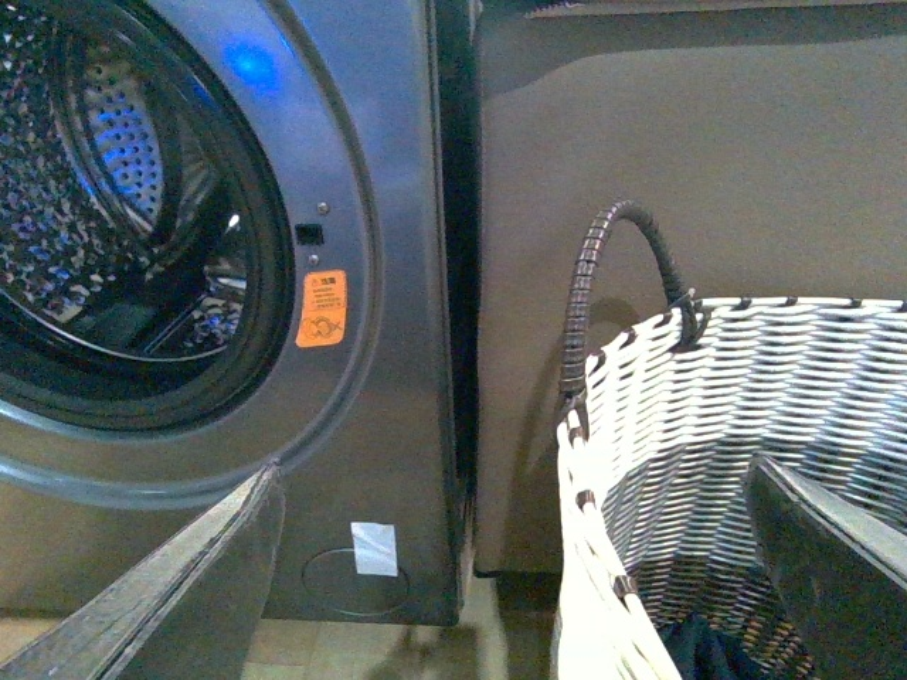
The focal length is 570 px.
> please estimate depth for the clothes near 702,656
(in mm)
approximately 477 millimetres
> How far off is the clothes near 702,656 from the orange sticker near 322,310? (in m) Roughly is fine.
approximately 0.43 metres
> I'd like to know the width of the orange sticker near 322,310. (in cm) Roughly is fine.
approximately 3 centimetres
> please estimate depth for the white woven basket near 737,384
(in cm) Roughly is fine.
approximately 40 centimetres
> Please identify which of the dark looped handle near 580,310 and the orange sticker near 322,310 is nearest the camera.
the dark looped handle
